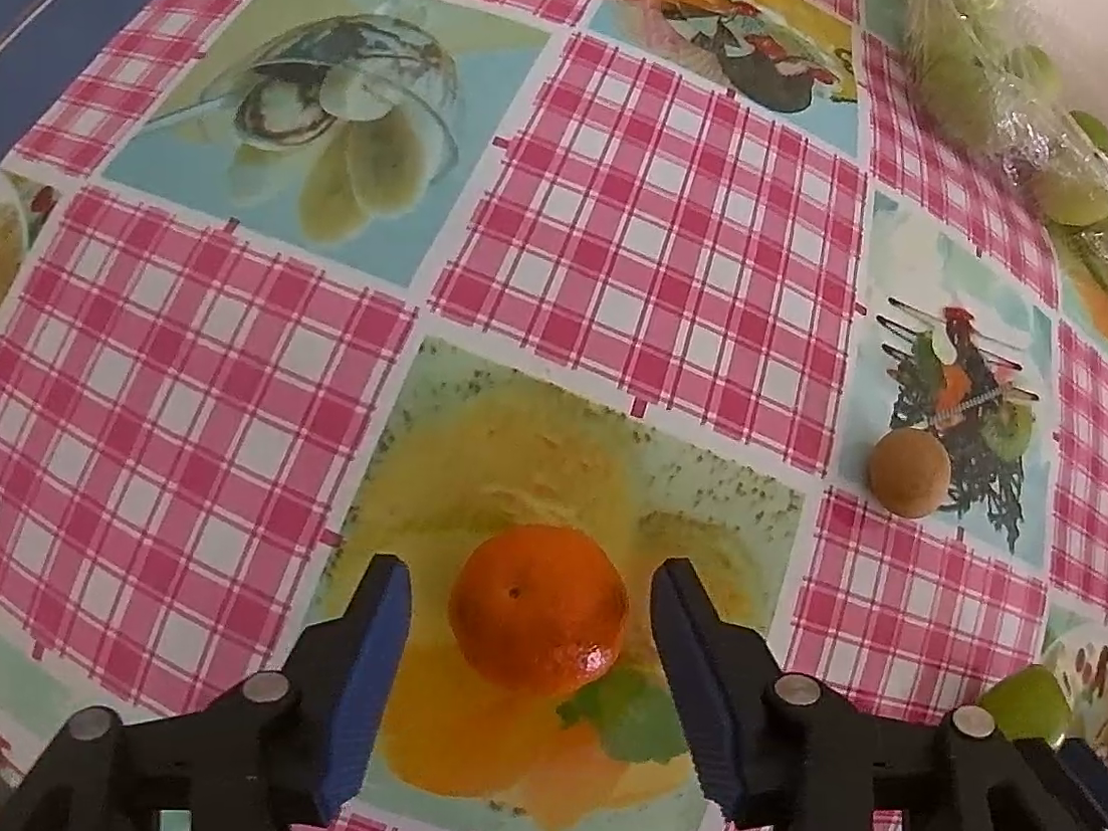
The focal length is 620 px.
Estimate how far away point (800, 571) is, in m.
0.154
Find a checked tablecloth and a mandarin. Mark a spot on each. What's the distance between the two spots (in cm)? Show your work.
Checked tablecloth: pixel (666, 183), depth ≈ 18.1 cm
Mandarin: pixel (540, 605), depth ≈ 11.4 cm
Gap in the image plane ≈ 11.5 cm
Depth gap = 18.1 − 11.4 = 6.7 cm
Distance = √(gap in the image plane² + depth gap²) = √(11.5² + 6.7²) = 13.3 cm
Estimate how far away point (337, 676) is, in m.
0.075
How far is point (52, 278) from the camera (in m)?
0.142
